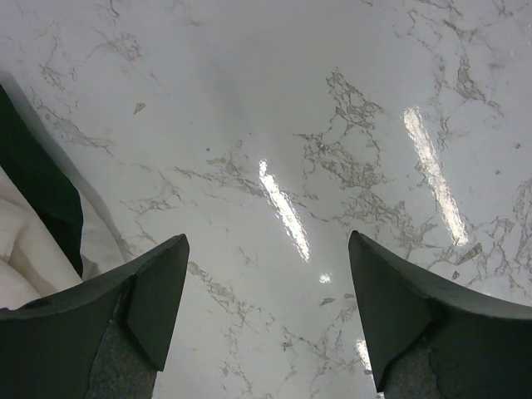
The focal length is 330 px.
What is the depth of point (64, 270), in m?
0.247
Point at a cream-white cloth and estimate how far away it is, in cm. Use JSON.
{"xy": [30, 249], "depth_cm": 23.5}
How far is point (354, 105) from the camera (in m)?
0.241
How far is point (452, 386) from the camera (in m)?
0.068
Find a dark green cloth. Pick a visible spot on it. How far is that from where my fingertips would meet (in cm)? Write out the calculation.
Where the fingertips would meet: at (267, 241), depth ≈ 14.9 cm
Dark green cloth: at (30, 168), depth ≈ 24.1 cm
Forward = object depth − fingertip depth = 24.1 − 14.9 = 9.2 cm
Right of the fingertips ≈ -17.8 cm
Down from the fingertips ≈ -4.3 cm
Total distance = √(forward² + right² + down²) = √(9.2² + (-17.8)² + (-4.3)²) = 20.5 cm
